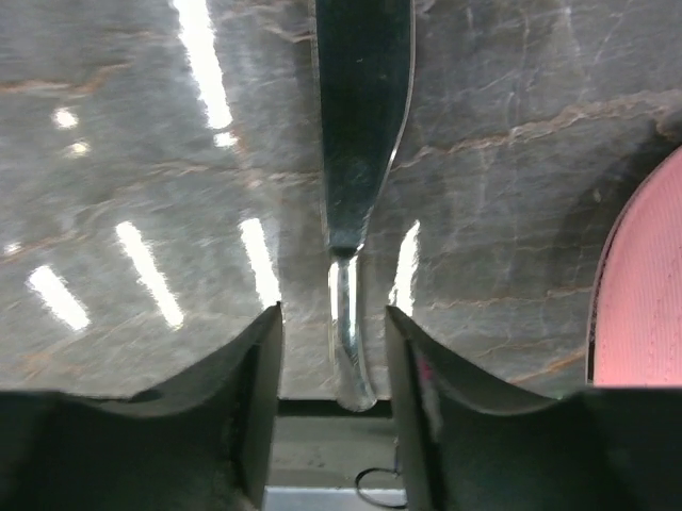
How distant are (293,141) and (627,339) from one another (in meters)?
0.109

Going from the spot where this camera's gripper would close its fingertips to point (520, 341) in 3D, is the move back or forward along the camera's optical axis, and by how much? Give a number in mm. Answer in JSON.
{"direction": "forward", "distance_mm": 26}

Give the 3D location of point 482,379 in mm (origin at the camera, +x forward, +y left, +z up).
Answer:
(84, -29, -25)

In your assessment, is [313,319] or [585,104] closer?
[585,104]

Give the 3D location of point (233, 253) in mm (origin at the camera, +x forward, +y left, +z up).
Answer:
(144, 36, 1)

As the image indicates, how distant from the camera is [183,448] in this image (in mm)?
51

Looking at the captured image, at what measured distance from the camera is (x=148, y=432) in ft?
0.148

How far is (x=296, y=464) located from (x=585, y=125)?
0.262 meters

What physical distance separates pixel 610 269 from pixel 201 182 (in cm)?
11.8

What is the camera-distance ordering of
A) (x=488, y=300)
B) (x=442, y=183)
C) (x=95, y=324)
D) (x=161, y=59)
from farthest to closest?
1. (x=95, y=324)
2. (x=488, y=300)
3. (x=442, y=183)
4. (x=161, y=59)

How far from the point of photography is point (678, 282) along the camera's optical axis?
0.109 meters

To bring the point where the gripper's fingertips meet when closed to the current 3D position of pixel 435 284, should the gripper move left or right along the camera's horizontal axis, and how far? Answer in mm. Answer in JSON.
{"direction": "right", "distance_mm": 37}

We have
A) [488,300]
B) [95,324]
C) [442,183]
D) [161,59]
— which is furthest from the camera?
[95,324]

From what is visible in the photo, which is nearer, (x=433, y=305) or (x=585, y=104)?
(x=585, y=104)

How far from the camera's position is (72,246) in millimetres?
144

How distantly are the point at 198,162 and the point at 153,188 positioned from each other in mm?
19

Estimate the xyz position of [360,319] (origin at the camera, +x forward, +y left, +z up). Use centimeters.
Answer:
(16.8, -0.9, -2.6)

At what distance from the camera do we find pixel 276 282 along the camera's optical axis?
154 mm

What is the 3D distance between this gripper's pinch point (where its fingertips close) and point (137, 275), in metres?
0.074

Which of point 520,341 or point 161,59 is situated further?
point 520,341

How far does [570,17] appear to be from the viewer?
8.9 centimetres

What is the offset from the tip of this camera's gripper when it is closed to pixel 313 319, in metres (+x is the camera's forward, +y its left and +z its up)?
(0.021, 0.008, -0.005)

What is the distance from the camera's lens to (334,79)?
9.7 cm

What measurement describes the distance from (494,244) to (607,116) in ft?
0.158

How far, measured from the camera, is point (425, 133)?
0.360 feet

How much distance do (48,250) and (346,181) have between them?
111mm

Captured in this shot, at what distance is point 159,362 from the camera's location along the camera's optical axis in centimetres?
19.8
